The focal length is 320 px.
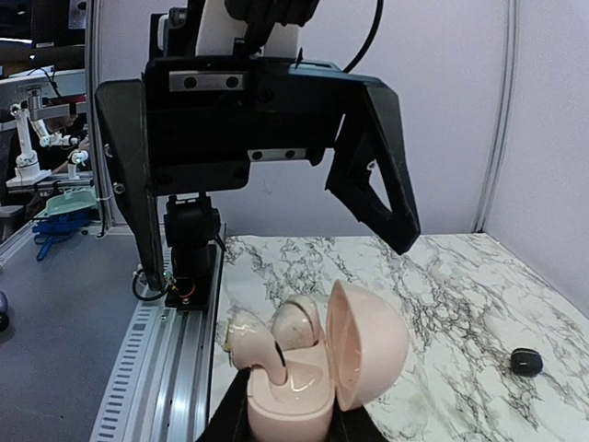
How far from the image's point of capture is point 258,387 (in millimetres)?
66

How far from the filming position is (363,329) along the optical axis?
0.07 m

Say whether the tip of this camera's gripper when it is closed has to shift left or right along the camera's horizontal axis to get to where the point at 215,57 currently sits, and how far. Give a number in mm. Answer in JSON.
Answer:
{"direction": "left", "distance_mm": 34}

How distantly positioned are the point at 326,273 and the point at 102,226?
526mm

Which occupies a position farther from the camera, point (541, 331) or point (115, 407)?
point (541, 331)

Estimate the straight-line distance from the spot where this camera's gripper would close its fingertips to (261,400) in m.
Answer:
0.04

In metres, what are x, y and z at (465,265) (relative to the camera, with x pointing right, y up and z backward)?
(0.392, -0.102, -0.616)

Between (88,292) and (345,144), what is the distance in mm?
510

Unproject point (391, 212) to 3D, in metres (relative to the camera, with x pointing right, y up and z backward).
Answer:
(0.044, 0.003, -0.129)

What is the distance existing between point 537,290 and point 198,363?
0.66 m

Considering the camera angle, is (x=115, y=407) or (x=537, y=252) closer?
(x=115, y=407)

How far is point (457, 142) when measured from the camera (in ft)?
2.42

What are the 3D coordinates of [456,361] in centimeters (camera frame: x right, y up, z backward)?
(23.9, -19.9, -37.0)

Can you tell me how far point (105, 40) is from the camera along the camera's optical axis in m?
0.54

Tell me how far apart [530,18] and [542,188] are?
455mm

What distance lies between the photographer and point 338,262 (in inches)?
24.23

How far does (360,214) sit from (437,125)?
2.283ft

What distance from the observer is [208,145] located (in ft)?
0.51

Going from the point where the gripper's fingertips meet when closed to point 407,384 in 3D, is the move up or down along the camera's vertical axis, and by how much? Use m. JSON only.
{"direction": "down", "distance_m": 0.155}

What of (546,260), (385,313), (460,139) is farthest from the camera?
(460,139)

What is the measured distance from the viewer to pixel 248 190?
72.8 cm

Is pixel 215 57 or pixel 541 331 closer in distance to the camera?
pixel 215 57

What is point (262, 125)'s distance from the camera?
156mm

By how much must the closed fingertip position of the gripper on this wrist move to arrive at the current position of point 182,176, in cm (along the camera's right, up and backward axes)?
(-5.4, 7.3, -6.1)

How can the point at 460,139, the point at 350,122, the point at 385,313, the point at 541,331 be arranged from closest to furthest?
the point at 385,313
the point at 350,122
the point at 541,331
the point at 460,139

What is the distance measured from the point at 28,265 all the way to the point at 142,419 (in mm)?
461

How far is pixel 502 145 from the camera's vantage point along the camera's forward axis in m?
0.73
